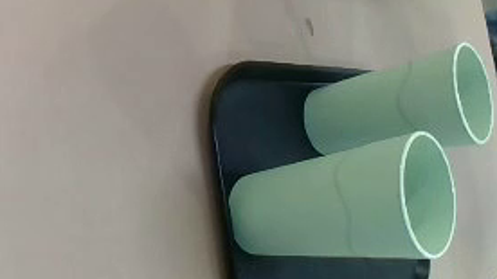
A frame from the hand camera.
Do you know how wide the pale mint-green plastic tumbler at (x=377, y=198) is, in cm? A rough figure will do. 7
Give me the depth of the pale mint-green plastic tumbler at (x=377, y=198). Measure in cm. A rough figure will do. 41
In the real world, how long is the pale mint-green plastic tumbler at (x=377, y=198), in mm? 169
